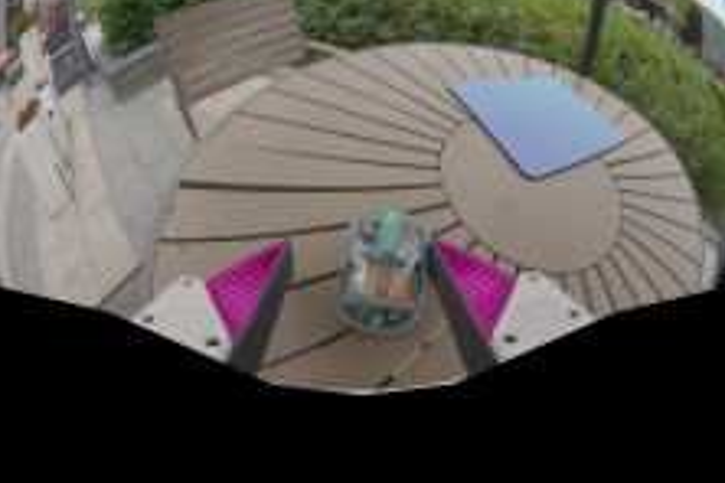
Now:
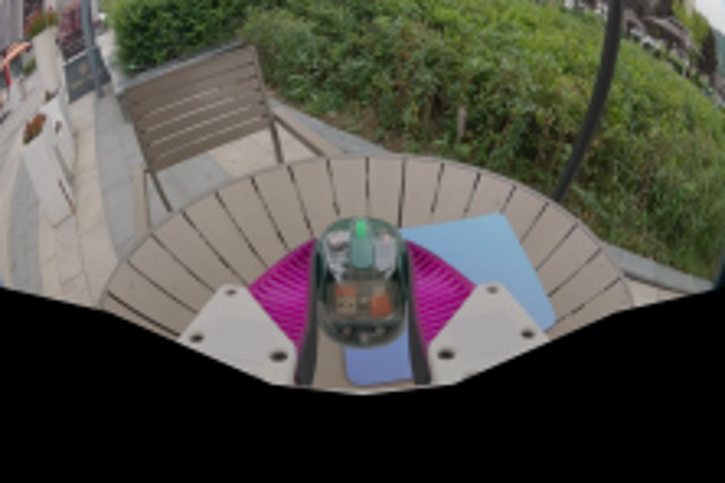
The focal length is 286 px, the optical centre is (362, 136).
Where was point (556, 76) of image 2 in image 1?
[549, 23]
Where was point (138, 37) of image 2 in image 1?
[129, 15]
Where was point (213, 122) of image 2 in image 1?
[249, 52]
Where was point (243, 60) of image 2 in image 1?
out of view
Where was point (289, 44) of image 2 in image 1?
hidden
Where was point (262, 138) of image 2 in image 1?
hidden
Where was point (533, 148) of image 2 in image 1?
hidden
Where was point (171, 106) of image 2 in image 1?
[205, 36]
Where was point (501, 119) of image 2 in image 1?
hidden
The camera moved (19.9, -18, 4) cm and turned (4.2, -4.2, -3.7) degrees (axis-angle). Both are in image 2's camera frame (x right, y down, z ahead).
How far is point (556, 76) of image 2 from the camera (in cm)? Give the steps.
Match in image 1: (549, 23)
Lens distortion: too large to triangulate
Estimated depth ≈ 118.6 cm
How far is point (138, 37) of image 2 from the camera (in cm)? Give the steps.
Match in image 1: (129, 15)
Lens distortion: too large to triangulate
Estimated depth ≈ 213.7 cm
